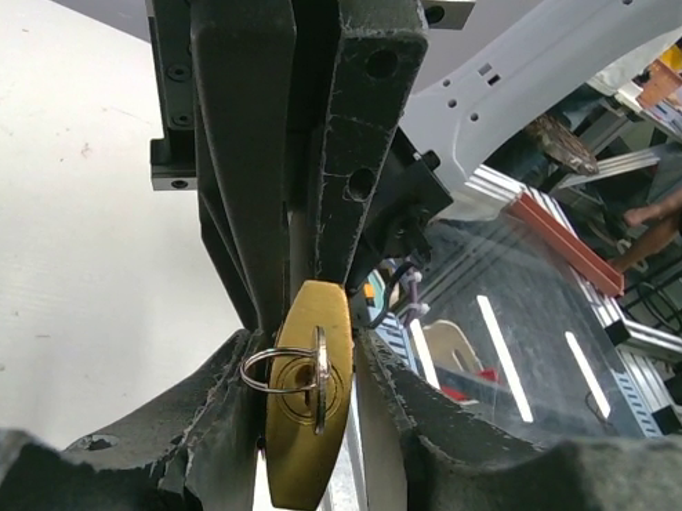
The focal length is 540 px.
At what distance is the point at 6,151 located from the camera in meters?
0.37

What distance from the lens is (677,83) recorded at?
225.6 cm

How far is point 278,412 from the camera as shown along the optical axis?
107 mm

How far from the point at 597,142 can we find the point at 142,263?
244.9 cm

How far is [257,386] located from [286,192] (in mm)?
63

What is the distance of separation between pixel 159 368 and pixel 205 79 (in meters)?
0.25

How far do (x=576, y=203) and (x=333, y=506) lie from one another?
2.86 meters

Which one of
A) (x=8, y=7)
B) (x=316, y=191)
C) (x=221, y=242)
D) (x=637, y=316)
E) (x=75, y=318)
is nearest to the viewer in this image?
(x=316, y=191)

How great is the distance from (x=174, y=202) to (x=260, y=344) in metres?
0.33

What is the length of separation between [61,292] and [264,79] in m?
0.26

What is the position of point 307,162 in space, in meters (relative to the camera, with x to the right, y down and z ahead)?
(-0.009, -0.025, 0.147)

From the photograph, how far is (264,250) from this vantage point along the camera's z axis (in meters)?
0.15

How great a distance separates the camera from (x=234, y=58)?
11.6 cm

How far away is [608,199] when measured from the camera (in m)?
3.04

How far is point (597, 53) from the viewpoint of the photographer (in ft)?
1.18

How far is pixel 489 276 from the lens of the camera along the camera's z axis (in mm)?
656

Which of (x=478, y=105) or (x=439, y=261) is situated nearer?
(x=478, y=105)

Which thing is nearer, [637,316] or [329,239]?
[329,239]

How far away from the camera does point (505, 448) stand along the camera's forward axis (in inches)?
2.66

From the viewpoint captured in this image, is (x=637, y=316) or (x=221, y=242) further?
(x=637, y=316)

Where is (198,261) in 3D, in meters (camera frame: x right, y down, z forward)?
(-0.109, 0.005, 0.407)

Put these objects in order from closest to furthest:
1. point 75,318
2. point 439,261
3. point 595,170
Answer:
point 75,318, point 439,261, point 595,170

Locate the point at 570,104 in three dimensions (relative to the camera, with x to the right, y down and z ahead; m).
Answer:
(0.839, -0.552, 2.045)
